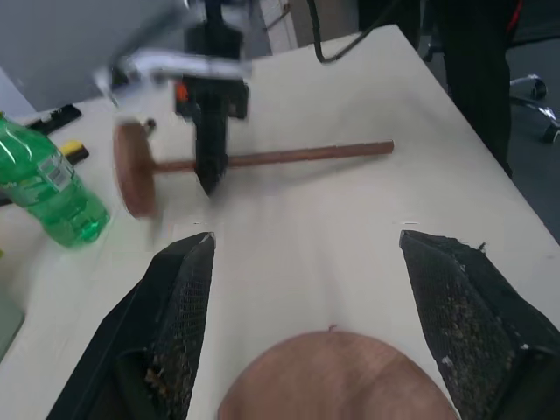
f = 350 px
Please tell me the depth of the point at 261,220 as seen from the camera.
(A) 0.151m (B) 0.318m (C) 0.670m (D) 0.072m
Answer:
B
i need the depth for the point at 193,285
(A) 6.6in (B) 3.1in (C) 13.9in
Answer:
B
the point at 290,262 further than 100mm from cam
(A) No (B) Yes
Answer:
B
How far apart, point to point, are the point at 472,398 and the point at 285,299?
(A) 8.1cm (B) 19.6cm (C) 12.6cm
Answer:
B
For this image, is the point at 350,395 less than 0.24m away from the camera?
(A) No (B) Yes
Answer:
B
